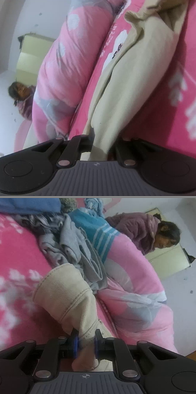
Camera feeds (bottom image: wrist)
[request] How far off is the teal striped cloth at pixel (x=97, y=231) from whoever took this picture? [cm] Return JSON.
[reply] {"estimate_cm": 52.8}
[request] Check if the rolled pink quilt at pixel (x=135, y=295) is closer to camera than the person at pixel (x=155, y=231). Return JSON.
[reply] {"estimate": true}
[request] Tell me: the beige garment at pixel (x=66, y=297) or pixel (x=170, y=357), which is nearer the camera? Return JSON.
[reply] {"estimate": "pixel (x=170, y=357)"}
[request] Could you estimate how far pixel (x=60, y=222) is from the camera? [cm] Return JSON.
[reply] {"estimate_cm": 33.0}
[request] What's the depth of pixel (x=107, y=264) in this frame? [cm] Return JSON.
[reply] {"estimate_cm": 55.9}
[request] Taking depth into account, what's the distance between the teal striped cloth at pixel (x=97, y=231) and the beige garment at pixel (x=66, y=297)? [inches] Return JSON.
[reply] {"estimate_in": 18.2}
